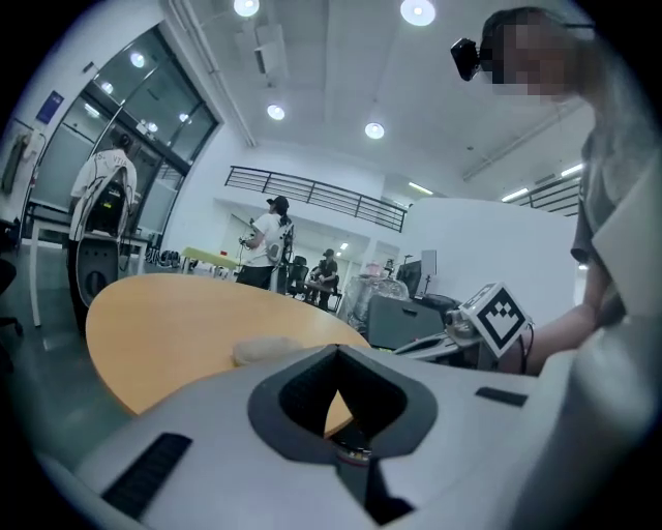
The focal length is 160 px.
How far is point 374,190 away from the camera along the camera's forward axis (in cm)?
459.1

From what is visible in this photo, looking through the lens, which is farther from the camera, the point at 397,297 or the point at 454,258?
the point at 454,258

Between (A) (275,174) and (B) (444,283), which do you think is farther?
(A) (275,174)

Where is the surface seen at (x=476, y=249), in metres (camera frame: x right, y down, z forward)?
(2.028, -0.235, 1.780)

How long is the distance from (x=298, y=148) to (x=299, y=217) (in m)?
2.75

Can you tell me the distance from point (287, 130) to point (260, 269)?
5.38 meters

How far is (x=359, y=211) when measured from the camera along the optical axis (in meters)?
4.44

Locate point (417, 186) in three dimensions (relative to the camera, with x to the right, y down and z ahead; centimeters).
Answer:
(299.9, -287.6, 491.7)

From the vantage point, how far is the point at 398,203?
19.742 ft

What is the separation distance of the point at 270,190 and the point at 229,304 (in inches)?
189.22

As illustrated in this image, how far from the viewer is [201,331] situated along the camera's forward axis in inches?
12.59

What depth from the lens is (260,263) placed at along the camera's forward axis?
4.673 ft

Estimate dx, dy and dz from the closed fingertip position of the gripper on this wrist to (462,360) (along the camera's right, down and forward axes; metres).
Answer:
(0.151, 0.064, 0.034)

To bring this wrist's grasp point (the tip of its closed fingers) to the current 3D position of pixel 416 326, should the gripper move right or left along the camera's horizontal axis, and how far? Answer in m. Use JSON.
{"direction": "right", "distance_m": 0.469}

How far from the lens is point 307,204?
433.9cm

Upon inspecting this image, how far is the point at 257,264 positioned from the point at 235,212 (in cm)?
530.5

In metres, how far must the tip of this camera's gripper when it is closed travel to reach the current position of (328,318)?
0.78

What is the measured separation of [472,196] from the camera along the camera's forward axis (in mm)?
4685

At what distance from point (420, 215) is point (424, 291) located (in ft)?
7.52

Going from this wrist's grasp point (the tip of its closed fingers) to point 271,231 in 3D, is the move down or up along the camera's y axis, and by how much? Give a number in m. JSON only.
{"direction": "up", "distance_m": 0.398}

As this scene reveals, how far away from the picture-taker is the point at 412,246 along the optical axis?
11.913 ft

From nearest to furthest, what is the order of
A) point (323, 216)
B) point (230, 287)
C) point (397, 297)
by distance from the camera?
point (230, 287)
point (397, 297)
point (323, 216)

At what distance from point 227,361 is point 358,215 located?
4.63m

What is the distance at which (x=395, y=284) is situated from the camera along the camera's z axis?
4.488ft

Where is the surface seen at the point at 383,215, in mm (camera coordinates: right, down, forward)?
(1506, -1557, 4572)

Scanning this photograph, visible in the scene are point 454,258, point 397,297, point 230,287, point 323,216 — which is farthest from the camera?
point 323,216

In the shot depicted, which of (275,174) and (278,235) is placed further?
(275,174)
